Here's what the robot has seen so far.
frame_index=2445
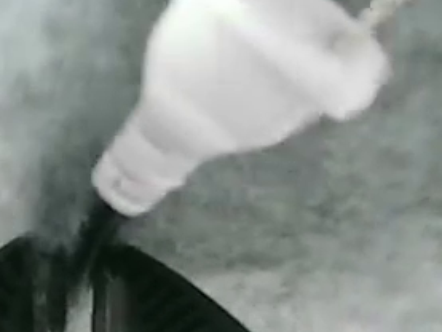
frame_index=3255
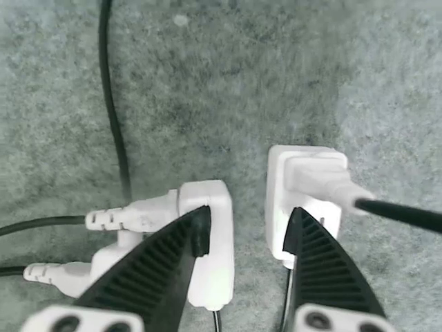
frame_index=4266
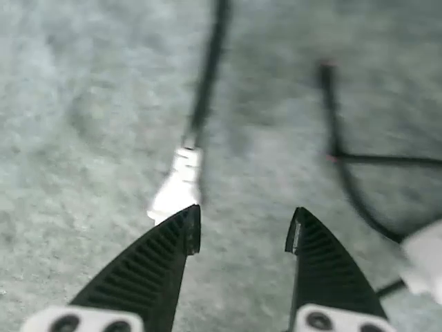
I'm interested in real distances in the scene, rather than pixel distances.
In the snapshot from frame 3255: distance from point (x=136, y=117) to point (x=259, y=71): 5.5 centimeters
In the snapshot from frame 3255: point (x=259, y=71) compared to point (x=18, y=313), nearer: point (x=259, y=71)
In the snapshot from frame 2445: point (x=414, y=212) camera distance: 11.9 centimeters
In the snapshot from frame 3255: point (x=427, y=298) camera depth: 17.0 centimeters
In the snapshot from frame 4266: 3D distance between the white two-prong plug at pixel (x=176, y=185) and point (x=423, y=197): 11.8 centimeters
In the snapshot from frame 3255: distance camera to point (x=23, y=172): 13.7 centimeters
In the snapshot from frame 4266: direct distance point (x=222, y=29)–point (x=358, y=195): 9.9 centimeters
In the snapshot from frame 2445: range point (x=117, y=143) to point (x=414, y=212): 4.7 centimeters
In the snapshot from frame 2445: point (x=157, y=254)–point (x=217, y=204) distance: 1.6 centimeters
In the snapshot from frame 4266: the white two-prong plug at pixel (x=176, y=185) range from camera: 15.2 centimeters
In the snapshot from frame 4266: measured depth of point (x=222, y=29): 11.4 centimeters
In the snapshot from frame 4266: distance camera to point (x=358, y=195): 15.1 centimeters
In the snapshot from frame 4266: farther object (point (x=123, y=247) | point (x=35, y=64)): point (x=123, y=247)
